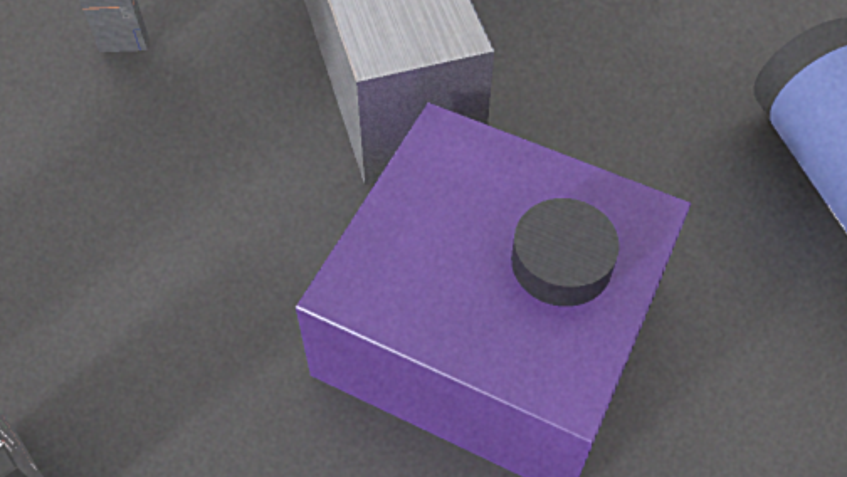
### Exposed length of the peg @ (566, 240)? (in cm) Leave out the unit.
1.4

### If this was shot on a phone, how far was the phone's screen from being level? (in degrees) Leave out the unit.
32

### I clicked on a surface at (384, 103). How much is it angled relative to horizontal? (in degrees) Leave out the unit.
90

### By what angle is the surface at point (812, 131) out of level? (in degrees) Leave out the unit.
72

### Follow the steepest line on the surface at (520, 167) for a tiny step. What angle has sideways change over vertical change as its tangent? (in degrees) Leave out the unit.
90

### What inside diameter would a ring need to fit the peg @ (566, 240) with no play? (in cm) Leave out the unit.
3.6

